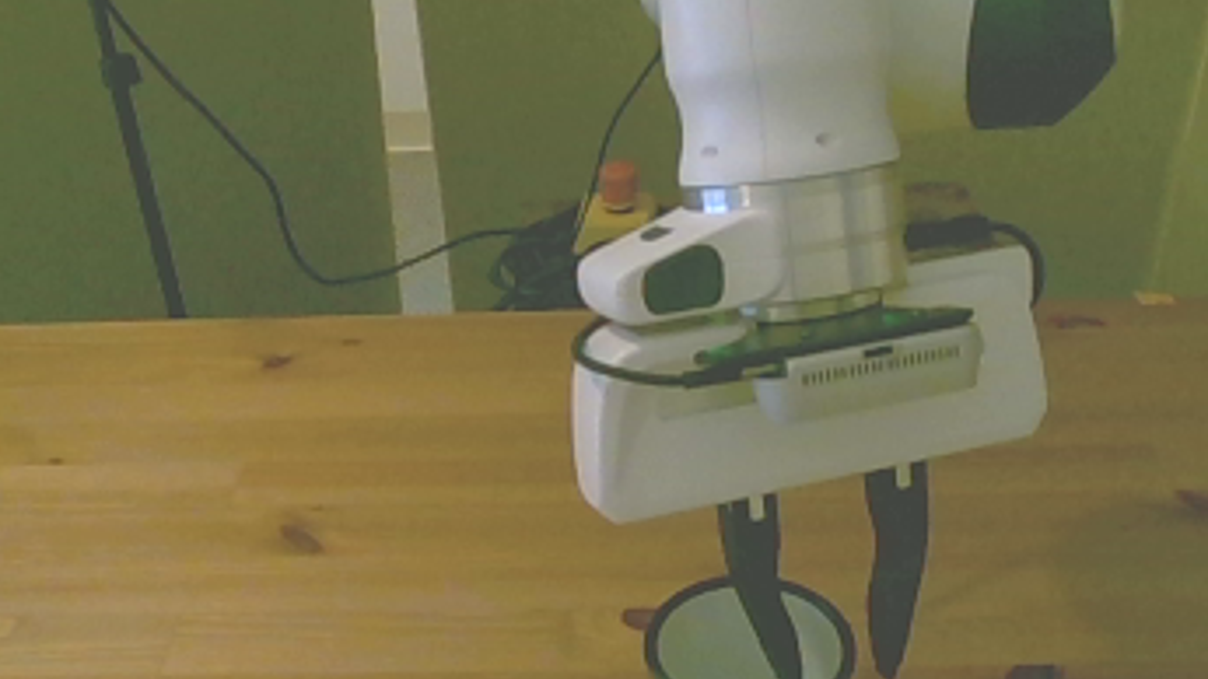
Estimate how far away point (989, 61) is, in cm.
54.6
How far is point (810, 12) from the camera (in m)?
0.486
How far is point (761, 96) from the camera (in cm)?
49.7
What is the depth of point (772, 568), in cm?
55.8
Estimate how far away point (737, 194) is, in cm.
50.7
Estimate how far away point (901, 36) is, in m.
0.552
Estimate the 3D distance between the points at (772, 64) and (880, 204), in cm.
6.7
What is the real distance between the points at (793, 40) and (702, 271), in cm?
8.8
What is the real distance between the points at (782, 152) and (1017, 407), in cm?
15.5
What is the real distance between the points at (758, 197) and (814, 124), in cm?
3.3
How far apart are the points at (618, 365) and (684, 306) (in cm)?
3.3
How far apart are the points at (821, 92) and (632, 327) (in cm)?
11.0
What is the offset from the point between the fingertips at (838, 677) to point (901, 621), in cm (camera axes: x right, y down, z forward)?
2.5, -2.6, -1.1
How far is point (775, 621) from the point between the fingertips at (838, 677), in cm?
4.8
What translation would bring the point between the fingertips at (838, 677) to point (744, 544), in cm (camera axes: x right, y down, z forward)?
-4.5, -6.1, -3.4
